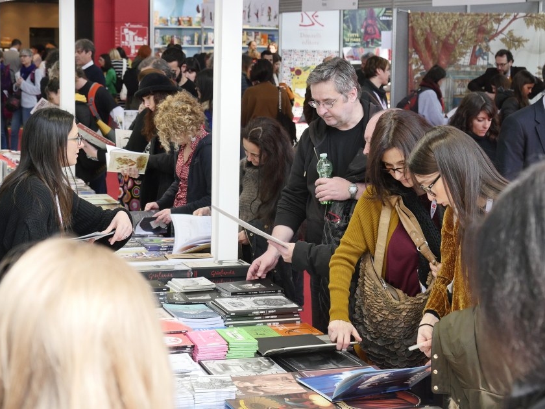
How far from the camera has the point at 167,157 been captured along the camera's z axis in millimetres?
4631

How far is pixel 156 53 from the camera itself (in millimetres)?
14201

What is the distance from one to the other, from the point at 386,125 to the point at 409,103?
629cm

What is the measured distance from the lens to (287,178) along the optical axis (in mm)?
3896

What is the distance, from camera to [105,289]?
33.6 inches

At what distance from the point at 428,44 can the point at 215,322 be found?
24.3 ft

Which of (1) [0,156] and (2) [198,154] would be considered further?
(1) [0,156]

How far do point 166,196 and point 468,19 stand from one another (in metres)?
6.31

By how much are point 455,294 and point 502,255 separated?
4.15 feet

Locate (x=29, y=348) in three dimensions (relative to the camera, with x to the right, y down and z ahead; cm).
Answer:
(-27, 16, 83)

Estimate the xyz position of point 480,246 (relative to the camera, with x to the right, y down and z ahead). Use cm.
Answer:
(27, 5, 98)

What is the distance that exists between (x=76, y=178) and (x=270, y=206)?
3055mm

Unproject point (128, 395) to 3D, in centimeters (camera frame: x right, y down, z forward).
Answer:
(-17, 22, 86)

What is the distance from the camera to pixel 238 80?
3.42 metres

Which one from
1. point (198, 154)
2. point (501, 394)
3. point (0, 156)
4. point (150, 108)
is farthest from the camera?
point (0, 156)

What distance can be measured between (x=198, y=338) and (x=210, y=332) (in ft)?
0.30

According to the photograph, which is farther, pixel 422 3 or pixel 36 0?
pixel 36 0

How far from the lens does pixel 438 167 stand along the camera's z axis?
2.07 meters

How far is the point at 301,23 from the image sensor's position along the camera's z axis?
10.4 meters

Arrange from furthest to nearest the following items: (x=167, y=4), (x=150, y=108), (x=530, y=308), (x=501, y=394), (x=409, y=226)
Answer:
(x=167, y=4), (x=150, y=108), (x=409, y=226), (x=501, y=394), (x=530, y=308)

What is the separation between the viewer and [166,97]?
4.83 metres

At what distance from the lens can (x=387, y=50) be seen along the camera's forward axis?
977cm

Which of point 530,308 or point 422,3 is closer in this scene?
point 530,308
